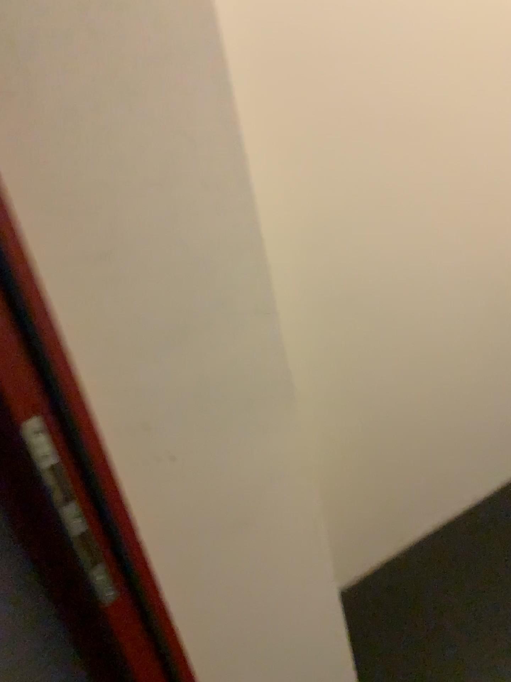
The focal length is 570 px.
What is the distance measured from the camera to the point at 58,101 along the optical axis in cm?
49

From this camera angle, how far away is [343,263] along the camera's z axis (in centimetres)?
125

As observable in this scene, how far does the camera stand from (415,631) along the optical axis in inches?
55.2

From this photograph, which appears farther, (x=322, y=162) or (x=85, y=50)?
(x=322, y=162)

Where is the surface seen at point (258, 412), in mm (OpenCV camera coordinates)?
(5, 104, 744)

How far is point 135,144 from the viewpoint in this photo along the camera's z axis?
1.82 ft

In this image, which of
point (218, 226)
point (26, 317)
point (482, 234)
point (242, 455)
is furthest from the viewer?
point (482, 234)

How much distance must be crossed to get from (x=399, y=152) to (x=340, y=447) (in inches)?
27.7

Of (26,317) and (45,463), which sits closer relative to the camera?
(26,317)

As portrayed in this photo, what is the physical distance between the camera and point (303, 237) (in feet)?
3.86

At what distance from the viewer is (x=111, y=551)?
22.7 inches

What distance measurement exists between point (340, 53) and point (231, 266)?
0.66 metres

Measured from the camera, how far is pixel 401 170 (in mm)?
1246

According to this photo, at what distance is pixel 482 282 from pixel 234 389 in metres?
1.01

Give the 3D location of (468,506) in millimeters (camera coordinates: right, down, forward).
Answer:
(653, 525, 1727)

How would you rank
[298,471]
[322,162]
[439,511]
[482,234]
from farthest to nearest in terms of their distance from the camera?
[439,511] → [482,234] → [322,162] → [298,471]

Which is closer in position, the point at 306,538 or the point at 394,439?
the point at 306,538

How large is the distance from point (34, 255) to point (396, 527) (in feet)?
4.59

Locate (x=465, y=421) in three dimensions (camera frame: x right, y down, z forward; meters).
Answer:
(0.60, 0.25, 1.61)

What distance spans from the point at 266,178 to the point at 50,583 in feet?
2.60

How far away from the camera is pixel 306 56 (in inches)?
41.9

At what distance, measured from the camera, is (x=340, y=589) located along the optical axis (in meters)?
1.53

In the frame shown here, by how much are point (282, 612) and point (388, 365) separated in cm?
71
